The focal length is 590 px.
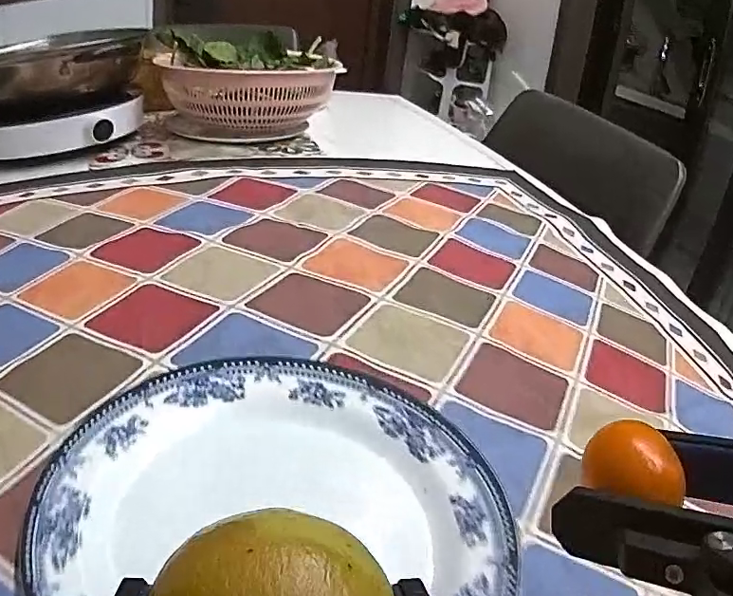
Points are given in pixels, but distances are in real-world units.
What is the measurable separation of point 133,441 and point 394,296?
0.759 feet

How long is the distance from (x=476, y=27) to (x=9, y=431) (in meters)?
2.120

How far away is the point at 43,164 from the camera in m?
0.628

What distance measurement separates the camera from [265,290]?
0.414 meters

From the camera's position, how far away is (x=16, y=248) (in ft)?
1.440

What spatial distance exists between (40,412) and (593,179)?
743 mm

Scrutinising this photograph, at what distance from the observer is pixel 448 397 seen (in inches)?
13.49

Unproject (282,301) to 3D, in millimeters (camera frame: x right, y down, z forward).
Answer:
(-58, 2, 405)

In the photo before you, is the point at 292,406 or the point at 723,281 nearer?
the point at 292,406

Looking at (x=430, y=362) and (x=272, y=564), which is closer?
(x=272, y=564)

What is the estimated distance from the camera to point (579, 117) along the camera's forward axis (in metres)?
0.837

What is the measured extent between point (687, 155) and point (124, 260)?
1.598 metres

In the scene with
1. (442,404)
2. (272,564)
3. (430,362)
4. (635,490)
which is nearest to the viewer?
(272,564)

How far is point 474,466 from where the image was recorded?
27.6 centimetres

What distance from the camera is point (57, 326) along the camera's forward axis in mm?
348

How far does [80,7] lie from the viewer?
1.498 metres

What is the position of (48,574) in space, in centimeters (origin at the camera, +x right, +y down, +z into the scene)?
(-12.4, 10.5, 18.5)

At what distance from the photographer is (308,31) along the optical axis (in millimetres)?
2247

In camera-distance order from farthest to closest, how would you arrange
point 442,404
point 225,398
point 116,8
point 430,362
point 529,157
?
point 116,8 > point 529,157 > point 430,362 > point 442,404 > point 225,398

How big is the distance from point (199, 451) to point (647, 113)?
7.359 ft

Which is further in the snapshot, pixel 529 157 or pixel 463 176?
pixel 529 157

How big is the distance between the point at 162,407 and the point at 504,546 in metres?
0.182

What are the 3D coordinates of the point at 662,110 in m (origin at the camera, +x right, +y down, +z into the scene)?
(1.178, -0.802, 2.036)
